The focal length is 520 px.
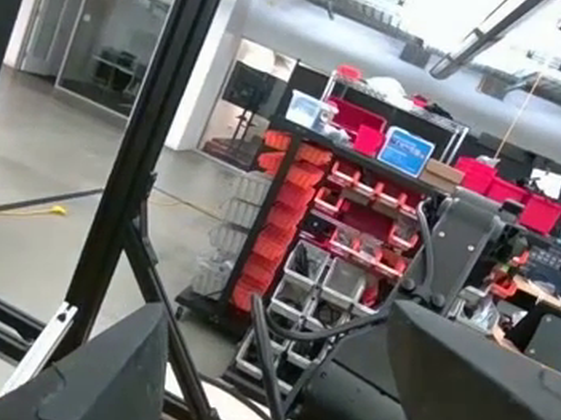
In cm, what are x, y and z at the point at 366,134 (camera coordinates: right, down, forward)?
(36.6, -32.4, 232.6)

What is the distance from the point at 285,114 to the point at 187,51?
2.22m

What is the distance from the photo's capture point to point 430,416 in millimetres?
89

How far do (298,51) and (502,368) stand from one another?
5386 mm

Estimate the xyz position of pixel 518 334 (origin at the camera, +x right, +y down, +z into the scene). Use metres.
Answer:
(0.950, 0.505, 2.166)

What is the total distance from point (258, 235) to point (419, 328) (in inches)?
102.47

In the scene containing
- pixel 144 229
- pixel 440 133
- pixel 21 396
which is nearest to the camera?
pixel 21 396

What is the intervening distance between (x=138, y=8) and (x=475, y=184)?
4149 millimetres

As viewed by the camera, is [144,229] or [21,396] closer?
[21,396]

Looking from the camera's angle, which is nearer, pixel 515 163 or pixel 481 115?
pixel 515 163

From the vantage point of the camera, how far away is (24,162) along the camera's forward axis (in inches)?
154.21

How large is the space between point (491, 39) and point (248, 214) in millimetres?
2349

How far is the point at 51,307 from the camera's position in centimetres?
229.5

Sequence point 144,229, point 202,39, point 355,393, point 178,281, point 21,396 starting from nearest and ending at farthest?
1. point 21,396
2. point 355,393
3. point 202,39
4. point 144,229
5. point 178,281

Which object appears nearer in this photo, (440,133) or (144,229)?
(144,229)

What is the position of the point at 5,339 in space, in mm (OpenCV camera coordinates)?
(-349, 164, 614)

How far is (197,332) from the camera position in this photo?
2627mm

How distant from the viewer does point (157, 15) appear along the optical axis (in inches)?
201.40

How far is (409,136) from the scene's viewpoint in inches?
83.82

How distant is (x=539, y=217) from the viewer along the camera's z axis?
208.5cm

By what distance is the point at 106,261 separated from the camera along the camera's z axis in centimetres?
57.7

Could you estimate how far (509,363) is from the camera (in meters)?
0.08

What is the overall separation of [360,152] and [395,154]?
14.7 cm
